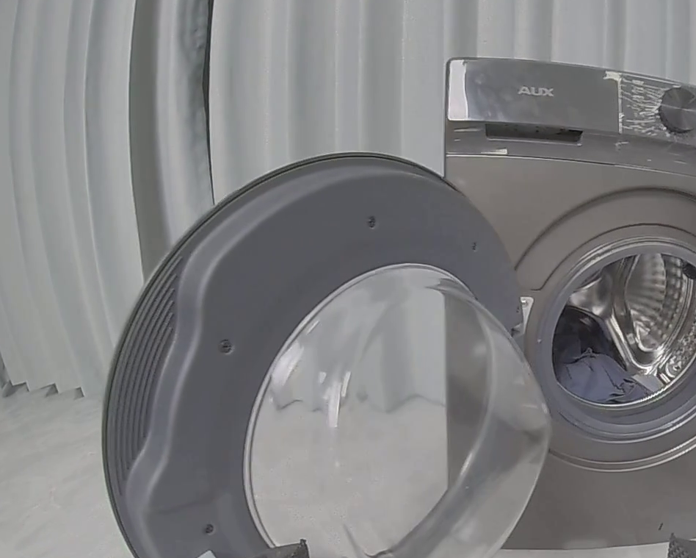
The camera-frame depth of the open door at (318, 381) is 248 mm.
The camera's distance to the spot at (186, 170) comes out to 1121 mm.
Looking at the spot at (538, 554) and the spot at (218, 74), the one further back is the spot at (218, 74).
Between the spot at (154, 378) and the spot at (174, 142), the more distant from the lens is the spot at (174, 142).
